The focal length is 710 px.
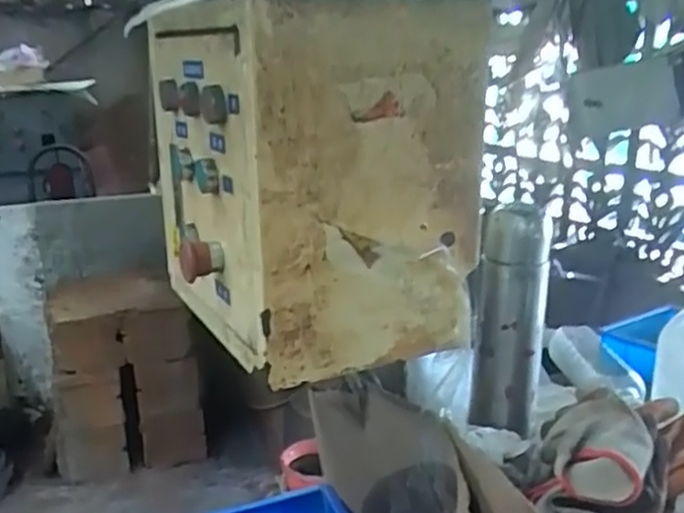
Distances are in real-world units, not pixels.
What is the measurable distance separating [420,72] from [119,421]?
6.231ft

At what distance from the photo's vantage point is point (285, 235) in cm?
52.7

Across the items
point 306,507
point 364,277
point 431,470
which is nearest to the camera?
point 364,277

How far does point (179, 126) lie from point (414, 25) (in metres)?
0.25

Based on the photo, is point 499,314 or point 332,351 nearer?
point 332,351

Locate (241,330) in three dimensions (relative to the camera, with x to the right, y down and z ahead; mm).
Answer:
(-85, 63, 600)

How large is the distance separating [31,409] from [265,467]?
2.864 ft

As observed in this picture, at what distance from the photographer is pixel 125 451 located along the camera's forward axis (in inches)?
86.90

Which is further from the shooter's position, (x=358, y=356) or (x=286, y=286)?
(x=358, y=356)

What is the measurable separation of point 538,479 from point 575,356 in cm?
38.8

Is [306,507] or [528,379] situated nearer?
[528,379]

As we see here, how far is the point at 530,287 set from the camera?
693mm

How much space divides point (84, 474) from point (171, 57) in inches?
72.45

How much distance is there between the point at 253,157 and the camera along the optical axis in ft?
1.69

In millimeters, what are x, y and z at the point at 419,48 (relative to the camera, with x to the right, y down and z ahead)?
(56, -152, 528)

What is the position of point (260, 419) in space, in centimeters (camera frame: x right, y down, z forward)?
(-26.4, 52.8, 228.7)

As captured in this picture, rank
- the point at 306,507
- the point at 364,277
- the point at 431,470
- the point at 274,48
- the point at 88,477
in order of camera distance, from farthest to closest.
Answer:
the point at 88,477
the point at 306,507
the point at 431,470
the point at 364,277
the point at 274,48

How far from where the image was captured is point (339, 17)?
20.03 inches

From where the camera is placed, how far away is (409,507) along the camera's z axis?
0.74 meters

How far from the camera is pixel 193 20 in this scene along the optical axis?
0.61 m

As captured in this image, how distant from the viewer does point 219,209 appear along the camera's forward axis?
1.959 feet

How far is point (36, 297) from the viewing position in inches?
90.53

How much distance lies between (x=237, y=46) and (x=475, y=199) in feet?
0.76
